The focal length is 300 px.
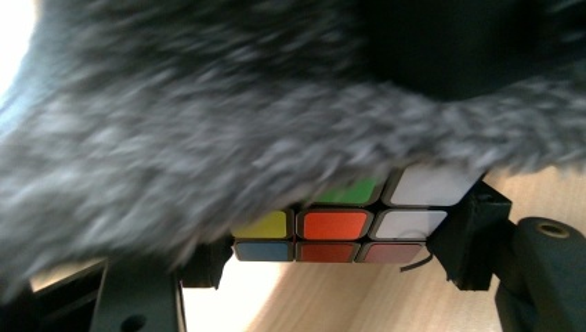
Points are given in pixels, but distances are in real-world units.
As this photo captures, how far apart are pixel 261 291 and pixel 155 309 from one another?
10.2 cm

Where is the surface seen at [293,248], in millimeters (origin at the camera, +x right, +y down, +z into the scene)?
(0, 27, 97)

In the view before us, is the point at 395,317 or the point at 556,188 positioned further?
the point at 556,188

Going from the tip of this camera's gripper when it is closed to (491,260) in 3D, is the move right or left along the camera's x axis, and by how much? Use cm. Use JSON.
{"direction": "right", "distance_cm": 4.1}

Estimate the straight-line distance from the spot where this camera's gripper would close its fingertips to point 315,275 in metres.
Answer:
0.063

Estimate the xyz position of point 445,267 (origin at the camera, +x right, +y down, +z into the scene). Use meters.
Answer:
(0.044, 0.029, 0.085)

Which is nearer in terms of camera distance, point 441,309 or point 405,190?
point 405,190

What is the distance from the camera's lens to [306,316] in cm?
13.7

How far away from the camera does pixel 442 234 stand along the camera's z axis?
0.086 metres

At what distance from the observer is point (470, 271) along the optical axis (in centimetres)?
7.8

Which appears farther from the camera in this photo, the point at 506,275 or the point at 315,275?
the point at 315,275

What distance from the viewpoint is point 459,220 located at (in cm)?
7.8

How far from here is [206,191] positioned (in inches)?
1.92

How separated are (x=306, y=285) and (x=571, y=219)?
0.468ft

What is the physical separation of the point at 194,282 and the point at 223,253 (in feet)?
0.040

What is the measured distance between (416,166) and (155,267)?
58 millimetres

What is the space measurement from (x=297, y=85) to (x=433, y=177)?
1.49 inches

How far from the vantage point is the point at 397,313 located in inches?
5.35

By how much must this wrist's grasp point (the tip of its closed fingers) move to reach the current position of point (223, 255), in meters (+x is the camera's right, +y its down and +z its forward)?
(-0.031, 0.025, -0.022)

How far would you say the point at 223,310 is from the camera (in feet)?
0.462

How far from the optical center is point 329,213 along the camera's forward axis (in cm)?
8.1

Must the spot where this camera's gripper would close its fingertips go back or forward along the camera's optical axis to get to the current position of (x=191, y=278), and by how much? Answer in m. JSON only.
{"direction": "back", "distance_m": 0.032}

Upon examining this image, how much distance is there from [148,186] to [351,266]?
12.3 centimetres

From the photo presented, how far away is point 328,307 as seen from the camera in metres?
0.139

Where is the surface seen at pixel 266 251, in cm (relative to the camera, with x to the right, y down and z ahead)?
(-0.9, 2.8, 9.8)

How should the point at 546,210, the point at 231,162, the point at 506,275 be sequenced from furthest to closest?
the point at 546,210, the point at 506,275, the point at 231,162

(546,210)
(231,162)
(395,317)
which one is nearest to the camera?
(231,162)
